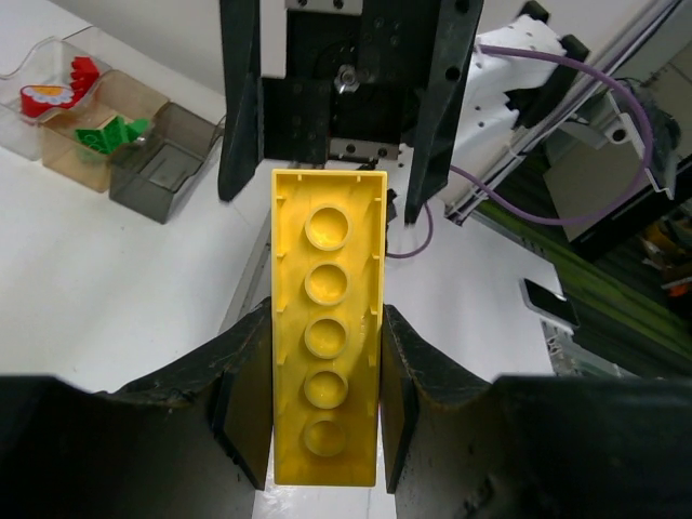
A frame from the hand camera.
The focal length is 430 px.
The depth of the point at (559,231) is 146.8 inches.
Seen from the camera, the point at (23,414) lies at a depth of 1.2 inches.
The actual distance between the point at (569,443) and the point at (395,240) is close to 28.6 inches.
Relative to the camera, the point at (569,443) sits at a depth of 1.2 inches.
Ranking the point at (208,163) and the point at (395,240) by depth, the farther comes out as the point at (395,240).
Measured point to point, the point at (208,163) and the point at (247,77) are 18.1 inches apart.
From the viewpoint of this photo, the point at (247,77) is 8.2 inches away.
